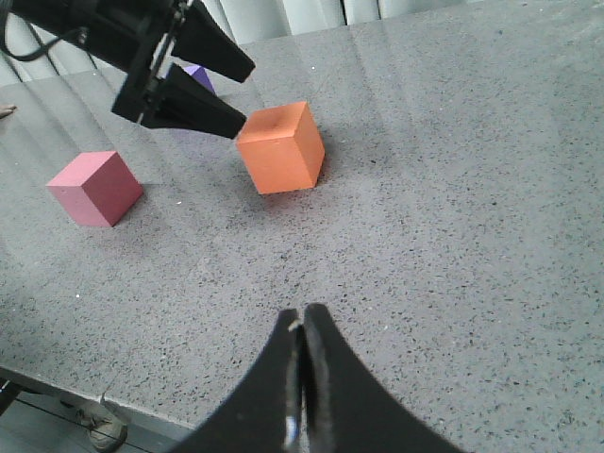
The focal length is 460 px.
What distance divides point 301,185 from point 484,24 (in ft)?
1.044

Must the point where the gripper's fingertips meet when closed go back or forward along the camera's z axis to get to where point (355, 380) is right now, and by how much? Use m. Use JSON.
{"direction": "back", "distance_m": 0.038}

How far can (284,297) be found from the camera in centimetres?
34.1

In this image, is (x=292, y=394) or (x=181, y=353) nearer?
(x=292, y=394)

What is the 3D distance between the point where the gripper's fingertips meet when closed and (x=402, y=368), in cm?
16.8

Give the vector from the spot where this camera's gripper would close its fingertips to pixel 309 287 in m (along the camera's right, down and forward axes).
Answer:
(0.002, 0.020, 0.223)

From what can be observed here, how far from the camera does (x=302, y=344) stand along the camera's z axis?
9.3 centimetres

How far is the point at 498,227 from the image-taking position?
1.044 feet

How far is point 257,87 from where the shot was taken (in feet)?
2.228

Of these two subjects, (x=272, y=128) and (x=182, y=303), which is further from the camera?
(x=272, y=128)

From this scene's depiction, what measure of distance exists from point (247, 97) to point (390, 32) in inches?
8.61

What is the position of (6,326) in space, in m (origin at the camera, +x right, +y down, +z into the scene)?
(-0.287, 0.105, 0.446)

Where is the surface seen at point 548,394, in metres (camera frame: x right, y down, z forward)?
(0.119, 0.087, 0.228)

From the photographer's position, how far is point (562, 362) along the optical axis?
0.237 metres

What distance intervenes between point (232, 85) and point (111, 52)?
14.88 inches

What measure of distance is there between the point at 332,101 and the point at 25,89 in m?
1.107

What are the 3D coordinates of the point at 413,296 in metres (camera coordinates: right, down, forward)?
(0.070, 0.052, 0.300)

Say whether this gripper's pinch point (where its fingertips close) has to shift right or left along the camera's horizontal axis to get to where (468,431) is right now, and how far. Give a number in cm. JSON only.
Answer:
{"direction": "right", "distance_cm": 7.9}

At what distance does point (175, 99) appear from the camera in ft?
1.168

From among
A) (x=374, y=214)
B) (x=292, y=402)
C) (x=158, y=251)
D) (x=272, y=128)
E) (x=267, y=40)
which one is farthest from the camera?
(x=267, y=40)

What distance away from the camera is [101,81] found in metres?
1.053

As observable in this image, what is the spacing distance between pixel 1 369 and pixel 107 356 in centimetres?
11.3

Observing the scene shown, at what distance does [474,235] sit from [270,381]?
271mm

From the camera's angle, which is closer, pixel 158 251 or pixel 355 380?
pixel 355 380

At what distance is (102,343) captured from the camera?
376mm

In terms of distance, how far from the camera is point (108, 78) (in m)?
1.053

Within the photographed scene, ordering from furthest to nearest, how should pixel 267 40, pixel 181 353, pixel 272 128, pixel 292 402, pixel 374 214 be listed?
pixel 267 40 → pixel 272 128 → pixel 374 214 → pixel 181 353 → pixel 292 402
